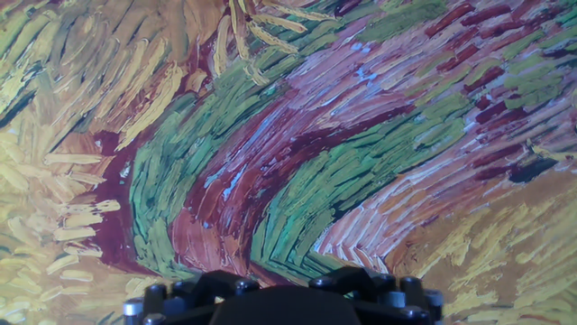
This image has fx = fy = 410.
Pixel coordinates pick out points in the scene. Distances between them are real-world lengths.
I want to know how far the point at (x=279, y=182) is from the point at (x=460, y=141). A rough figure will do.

around 19 cm

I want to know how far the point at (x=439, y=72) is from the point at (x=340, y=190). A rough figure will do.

around 16 cm

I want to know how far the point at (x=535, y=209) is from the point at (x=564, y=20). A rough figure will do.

around 20 cm

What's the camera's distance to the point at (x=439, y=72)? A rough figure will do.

around 42 cm

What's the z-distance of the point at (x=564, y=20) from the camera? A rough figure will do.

around 42 cm

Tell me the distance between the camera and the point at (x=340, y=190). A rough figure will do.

around 42 cm

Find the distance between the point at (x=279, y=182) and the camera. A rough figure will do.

around 42 cm

